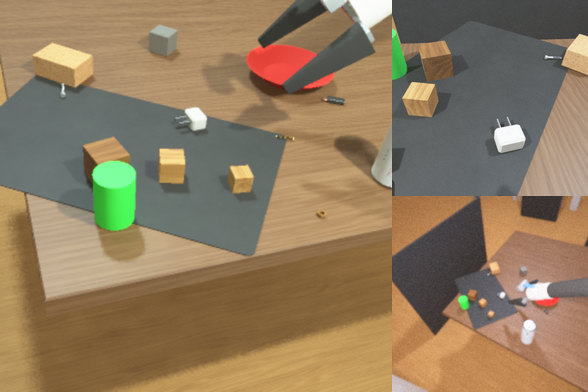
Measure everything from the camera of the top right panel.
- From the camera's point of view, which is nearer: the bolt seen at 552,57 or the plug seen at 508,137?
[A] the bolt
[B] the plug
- B
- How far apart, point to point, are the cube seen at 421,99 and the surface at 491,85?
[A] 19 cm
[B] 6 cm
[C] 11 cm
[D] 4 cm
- C
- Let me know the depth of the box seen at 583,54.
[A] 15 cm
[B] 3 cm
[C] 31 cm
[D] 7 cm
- C
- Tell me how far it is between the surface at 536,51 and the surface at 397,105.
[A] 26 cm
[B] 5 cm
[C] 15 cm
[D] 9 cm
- A
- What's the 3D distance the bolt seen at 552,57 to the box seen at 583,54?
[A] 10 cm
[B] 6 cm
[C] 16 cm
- B
